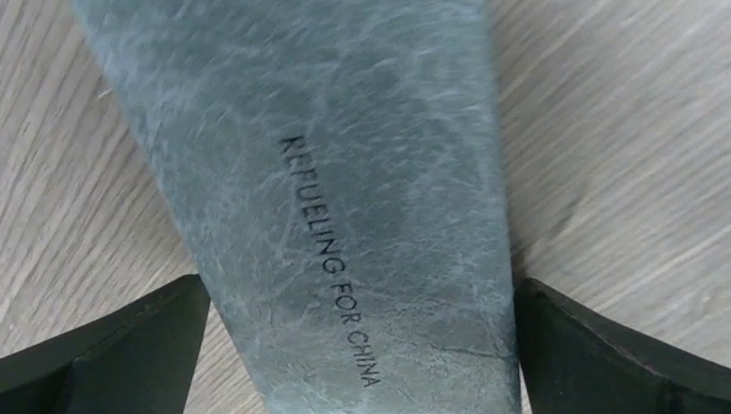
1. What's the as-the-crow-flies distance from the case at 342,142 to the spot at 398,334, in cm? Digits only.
4.7
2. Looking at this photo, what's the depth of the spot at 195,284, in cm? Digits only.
13.9
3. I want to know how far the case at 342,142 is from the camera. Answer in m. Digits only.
0.097
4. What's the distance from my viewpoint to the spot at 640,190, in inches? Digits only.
5.2
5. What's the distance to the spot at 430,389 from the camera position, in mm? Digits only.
127
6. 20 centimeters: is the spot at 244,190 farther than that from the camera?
No.
